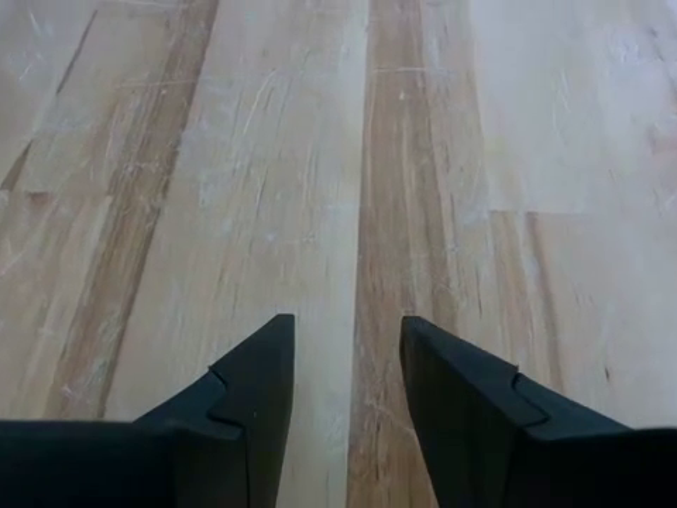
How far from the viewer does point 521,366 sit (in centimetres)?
13.5

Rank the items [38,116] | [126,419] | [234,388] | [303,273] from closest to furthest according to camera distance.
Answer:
[234,388] → [126,419] → [303,273] → [38,116]

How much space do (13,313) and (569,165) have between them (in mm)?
195

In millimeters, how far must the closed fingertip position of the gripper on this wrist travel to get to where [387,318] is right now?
33

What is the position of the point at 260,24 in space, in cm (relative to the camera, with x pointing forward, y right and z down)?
(20.0, -3.5, -10.2)

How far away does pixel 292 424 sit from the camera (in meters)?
0.13

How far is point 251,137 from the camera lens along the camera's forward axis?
0.17 metres

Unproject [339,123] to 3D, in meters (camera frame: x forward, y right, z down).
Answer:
(0.175, 0.000, -0.050)

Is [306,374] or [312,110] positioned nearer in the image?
[306,374]

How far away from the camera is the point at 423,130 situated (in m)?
0.17

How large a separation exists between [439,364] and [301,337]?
0.208ft

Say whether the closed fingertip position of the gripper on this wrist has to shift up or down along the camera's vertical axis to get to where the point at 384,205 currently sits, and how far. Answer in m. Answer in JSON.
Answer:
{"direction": "up", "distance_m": 0.037}

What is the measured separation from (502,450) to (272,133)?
0.14 m

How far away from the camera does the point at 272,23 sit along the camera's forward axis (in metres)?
0.20

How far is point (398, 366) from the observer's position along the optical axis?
13.4 cm

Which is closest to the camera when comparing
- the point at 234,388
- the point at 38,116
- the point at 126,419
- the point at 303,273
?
the point at 234,388

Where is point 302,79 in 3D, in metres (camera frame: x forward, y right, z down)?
(0.186, -0.015, -0.071)

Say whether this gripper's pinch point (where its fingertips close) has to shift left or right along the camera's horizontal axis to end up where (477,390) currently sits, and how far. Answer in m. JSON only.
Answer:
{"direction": "right", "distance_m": 0.018}

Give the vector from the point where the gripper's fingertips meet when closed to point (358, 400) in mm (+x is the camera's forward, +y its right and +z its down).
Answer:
(20, 3, 21)

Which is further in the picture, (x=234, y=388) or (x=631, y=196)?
(x=631, y=196)

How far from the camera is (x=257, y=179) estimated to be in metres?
0.16

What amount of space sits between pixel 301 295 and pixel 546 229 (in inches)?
3.32

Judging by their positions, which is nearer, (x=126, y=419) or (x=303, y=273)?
(x=126, y=419)

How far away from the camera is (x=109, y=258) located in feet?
0.48

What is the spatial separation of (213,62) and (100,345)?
0.404 feet

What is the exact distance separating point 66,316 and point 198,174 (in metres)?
0.07

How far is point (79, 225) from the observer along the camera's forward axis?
0.501 feet
